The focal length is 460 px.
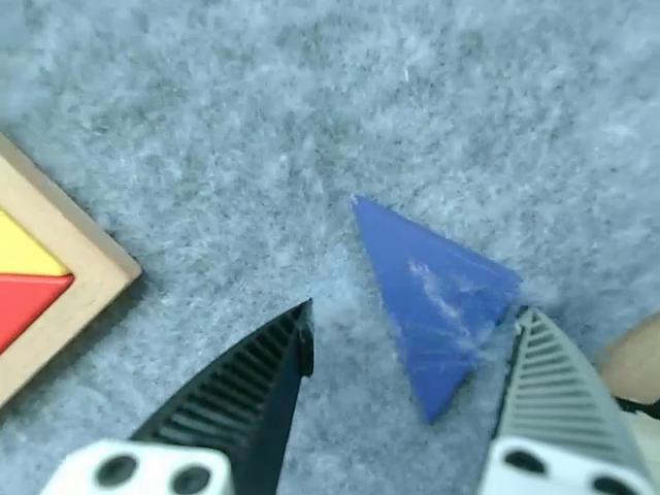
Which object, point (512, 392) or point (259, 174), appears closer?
point (512, 392)

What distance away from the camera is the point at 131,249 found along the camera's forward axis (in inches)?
4.93

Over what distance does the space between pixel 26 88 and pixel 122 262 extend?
0.160 ft

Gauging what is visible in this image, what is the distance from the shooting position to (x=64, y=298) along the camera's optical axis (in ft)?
0.394

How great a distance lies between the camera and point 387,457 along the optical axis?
141 mm

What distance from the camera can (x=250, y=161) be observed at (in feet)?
0.393

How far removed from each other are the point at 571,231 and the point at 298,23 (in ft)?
0.290

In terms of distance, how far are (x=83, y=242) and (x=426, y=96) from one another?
0.093 meters

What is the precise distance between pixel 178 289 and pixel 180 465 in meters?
0.062

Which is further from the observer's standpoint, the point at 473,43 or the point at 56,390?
the point at 56,390

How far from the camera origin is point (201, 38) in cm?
11.3

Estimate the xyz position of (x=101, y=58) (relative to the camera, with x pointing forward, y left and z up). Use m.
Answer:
(0.114, 0.056, 0.047)

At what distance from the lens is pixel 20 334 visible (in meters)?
0.123

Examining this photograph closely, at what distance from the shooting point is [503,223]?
0.407ft

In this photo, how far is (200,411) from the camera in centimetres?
9.1

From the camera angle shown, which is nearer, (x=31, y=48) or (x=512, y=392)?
(x=512, y=392)

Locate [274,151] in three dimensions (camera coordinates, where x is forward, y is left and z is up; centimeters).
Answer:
(11.9, 1.4, 2.5)
